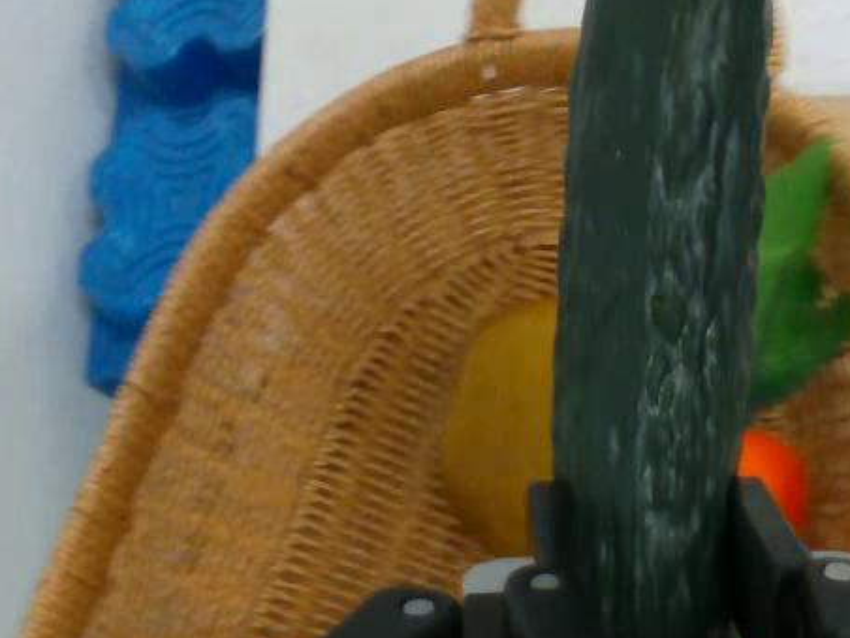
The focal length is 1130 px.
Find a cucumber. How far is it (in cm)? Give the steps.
Location: (662, 322)
Edge pixels: (557, 330), (752, 341)
Size in pixels = sqrt((752 - 557)**2 + (341 - 330)**2) = 195 px
Actual size ~ 3.1 cm
Distance = focal length * actual size / size in pixels = 1130 * 3.1 / 195 = 18.0 cm
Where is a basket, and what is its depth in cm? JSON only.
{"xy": [241, 510], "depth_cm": 44.4}
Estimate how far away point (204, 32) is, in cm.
65.4
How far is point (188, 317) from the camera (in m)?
0.414
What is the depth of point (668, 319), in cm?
17.1
